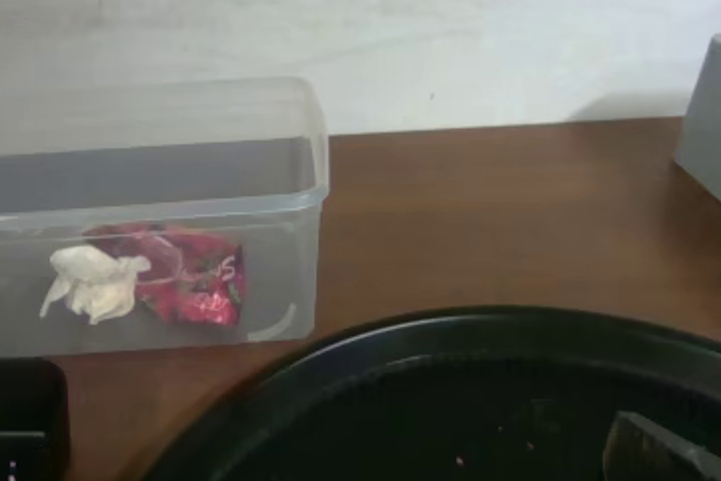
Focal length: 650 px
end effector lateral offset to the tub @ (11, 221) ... 13.3 centimetres to the left.
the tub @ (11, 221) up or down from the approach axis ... Down.
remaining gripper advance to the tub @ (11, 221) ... 20.6 centimetres.
